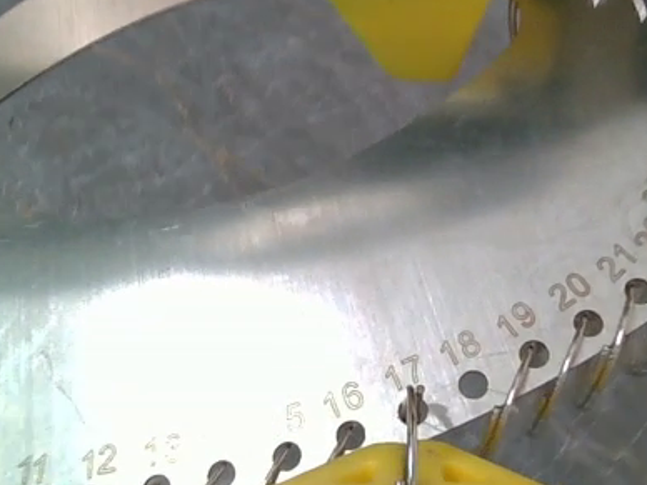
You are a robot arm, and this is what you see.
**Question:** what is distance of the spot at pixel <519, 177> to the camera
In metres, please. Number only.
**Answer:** 0.113

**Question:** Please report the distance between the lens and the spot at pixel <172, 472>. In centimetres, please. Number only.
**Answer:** 10.2

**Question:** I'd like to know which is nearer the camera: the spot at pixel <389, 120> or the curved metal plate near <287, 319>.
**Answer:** curved metal plate near <287, 319>

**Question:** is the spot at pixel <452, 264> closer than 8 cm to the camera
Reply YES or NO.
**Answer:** NO

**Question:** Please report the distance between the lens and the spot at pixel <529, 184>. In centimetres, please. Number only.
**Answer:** 11.1

